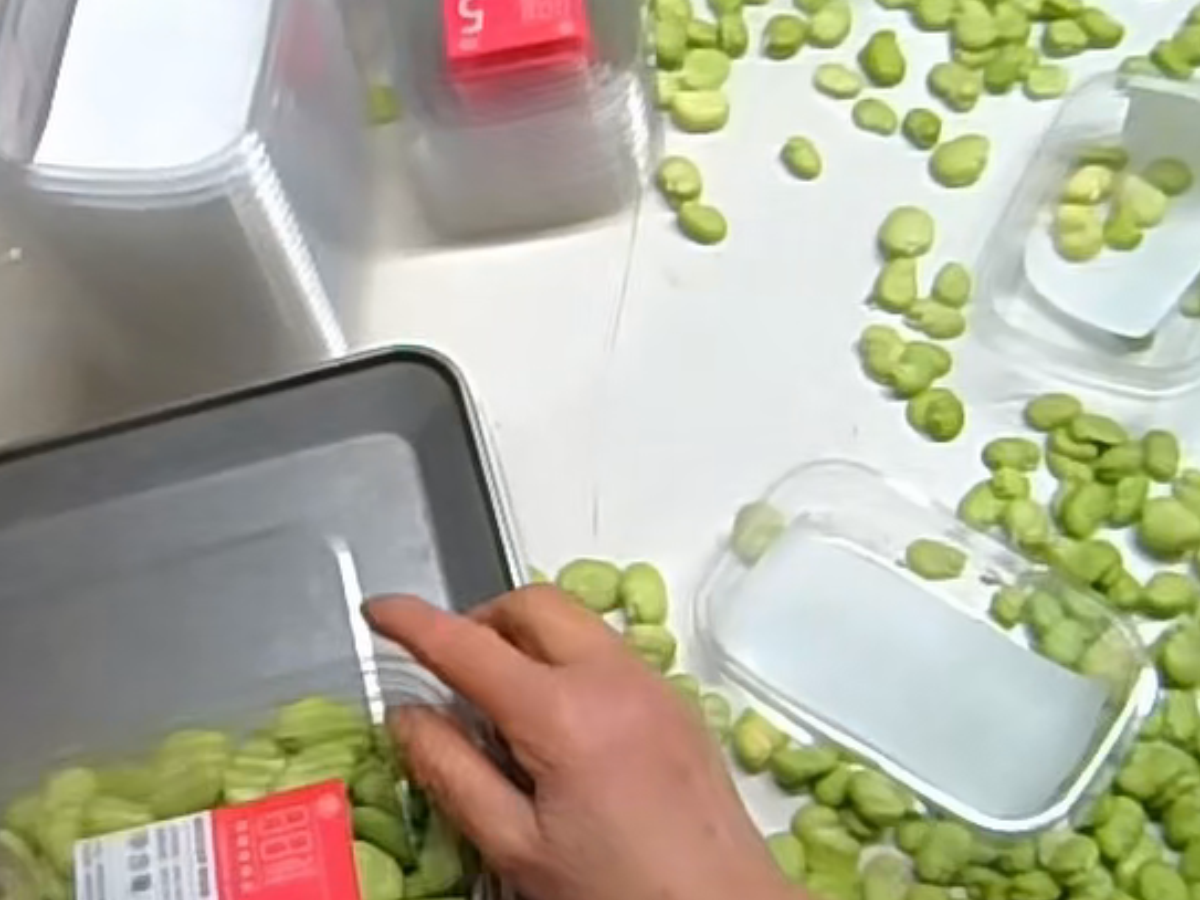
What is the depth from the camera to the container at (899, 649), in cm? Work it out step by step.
Edge pixels: (727, 536), (1113, 765)
Physical size parallel to the image plane ~ 17.9 cm
Size in pixels = sqrt((1113 - 727)**2 + (765 - 536)**2) = 449 px
Focal length ~ 1430 px
Depth = focal length * physical size / size in pixels = 1430 * 17.9 / 449 = 57.0 cm
